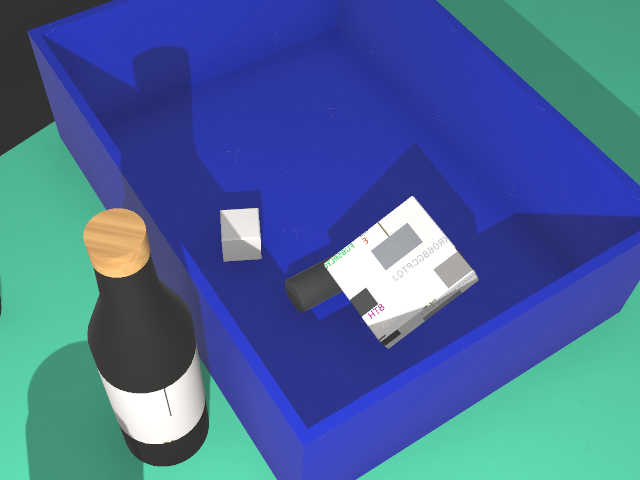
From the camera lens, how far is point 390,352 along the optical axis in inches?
24.99

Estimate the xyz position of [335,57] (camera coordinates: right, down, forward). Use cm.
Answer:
(1.5, -17.8, 82.3)

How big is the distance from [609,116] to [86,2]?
1689 millimetres

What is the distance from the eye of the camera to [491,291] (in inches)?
26.39

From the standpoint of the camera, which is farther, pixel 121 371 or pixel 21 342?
pixel 21 342

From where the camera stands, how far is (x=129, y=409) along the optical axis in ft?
1.665

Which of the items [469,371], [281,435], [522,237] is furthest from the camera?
[522,237]

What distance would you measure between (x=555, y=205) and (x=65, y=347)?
39.3cm

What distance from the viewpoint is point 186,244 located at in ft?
2.250

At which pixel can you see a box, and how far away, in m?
(401, 272), 0.599 m

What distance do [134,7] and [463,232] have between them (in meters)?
0.328

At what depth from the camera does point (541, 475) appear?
586 mm

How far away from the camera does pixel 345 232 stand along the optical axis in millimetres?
699

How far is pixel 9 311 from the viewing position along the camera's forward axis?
2.121 ft

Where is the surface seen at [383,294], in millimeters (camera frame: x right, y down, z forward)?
(45, 39, 598)

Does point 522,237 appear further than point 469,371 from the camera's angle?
Yes

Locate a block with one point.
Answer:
(240, 234)

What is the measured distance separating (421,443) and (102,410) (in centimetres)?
22.8

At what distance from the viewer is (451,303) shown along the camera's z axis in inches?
26.08
